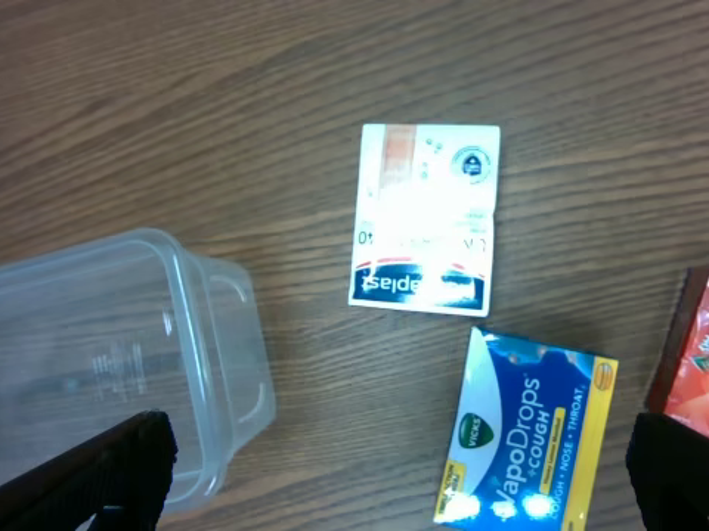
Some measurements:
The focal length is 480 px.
The spot at pixel (663, 462) is it farther from camera than the spot at pixel (188, 233)? Answer: No
The spot at pixel (146, 87) is it farther from camera than the spot at pixel (641, 490)? Answer: Yes
The spot at pixel (273, 176) is it farther from camera than the spot at pixel (370, 247)? Answer: Yes
Need depth of the spot at pixel (259, 354) from the camera. Tell me briefly. Answer: Somewhere near 312mm.
I want to know how far the spot at pixel (259, 354) is from the spot at pixel (663, 462). Tell me briefly. Answer: They're about 262mm apart.
What is the true 3D distance from the spot at pixel (370, 247) to the spot at pixel (146, 87)? Tell me briefly. Answer: It comes to 217mm.
